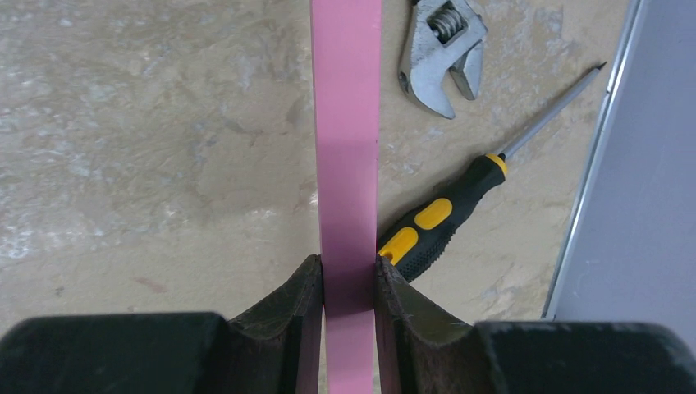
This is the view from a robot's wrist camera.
[request] How far off is point (191, 124) from whoever took this picture? Round it.
[reply] ~15 cm
[request] Point (235, 191) is how far from the camera? Round it.
[reply] ~17 cm
[request] At what distance from the camera does point (669, 231) appear? Round it.
[reply] ~27 cm
[request] How far back from the lens is point (539, 132)? Round it.
[reply] ~23 cm
[request] Give me the difference in range between point (514, 269) and point (256, 139), the first being farther. Round it.
[reply] ~10 cm
